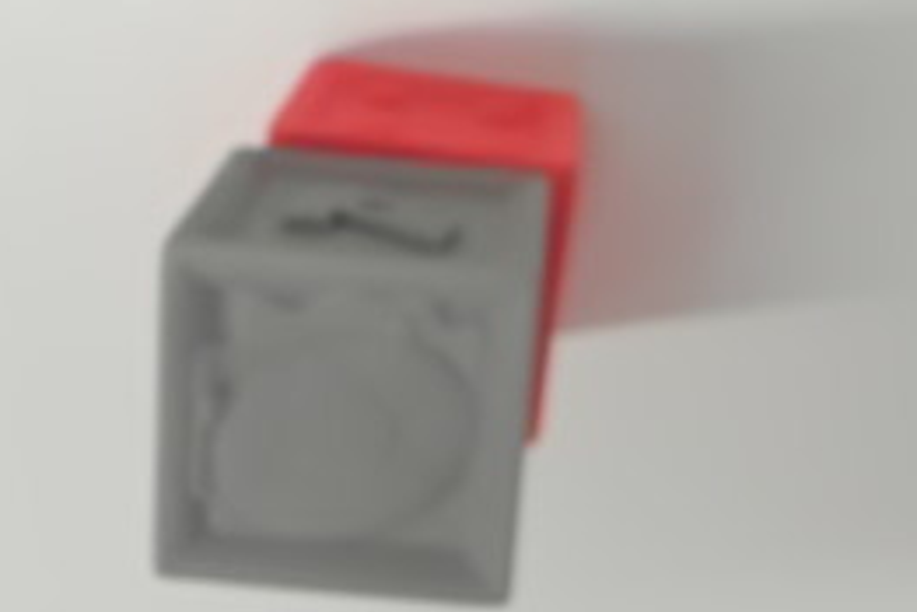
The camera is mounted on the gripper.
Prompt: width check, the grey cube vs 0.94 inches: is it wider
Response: yes

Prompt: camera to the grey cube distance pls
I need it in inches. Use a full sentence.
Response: The camera's distance to the grey cube comes out to 10.2 inches.

